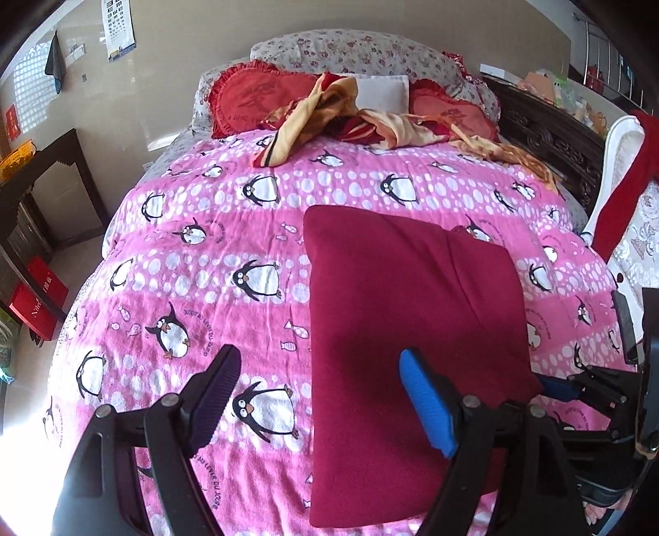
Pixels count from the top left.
the surface at (215, 231) vs the surface at (333, 481), which is further away surface at (215, 231)
The surface at (359, 454) — depth in centimetres? Roughly is fine. Leave out the unit. 12
As seen in the photo, which lies farther from the camera: the surface at (233, 301) or the surface at (304, 179)? surface at (304, 179)
Estimate the camera's range to the surface at (238, 107). (Unit: centimetres) Roughly is fine. Leave out the unit. 63
Depth to the surface at (470, 400), please. (Unit: centimetres) Roughly is fine. Leave out the unit. 7
I'd like to know the distance between the surface at (233, 301) and the surface at (333, 481). (Unit: centimetres) Roughly is fine. Leave out the unit. 19
